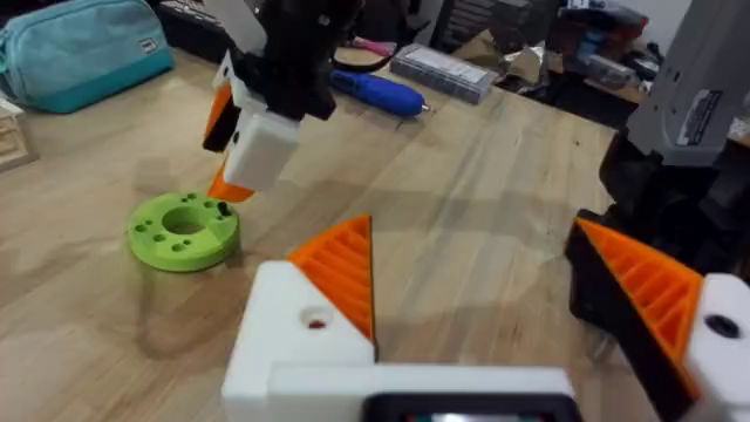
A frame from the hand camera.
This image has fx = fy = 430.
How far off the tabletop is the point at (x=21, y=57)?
Its height is 6.3 cm.
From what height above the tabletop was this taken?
It's 27.7 cm up.
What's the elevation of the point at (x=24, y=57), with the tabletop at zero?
It's 6.3 cm up.
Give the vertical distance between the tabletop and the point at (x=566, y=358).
It's 0.0 cm up.
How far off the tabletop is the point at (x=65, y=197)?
Its height is 0.0 cm.
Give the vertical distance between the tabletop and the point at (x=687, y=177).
Its height is 14.3 cm.
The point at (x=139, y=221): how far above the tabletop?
It's 2.0 cm up.
